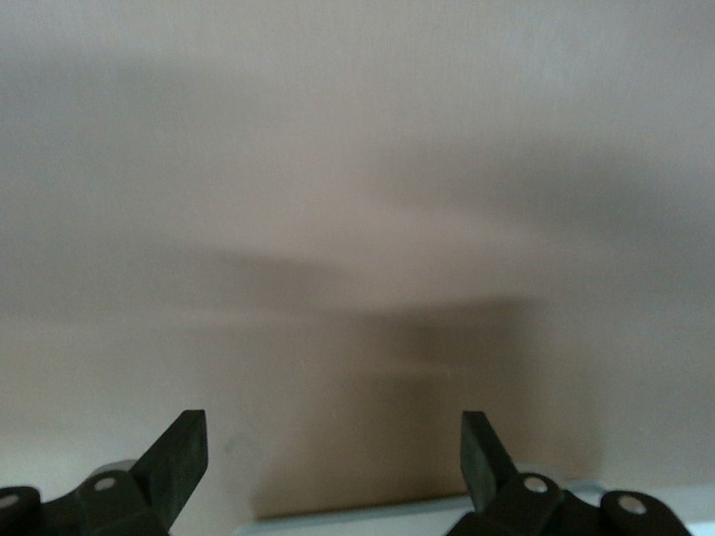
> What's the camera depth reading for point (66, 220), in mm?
230
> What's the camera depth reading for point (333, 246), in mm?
239
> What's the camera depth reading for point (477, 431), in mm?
132
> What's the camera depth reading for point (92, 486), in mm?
103
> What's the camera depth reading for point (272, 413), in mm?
288
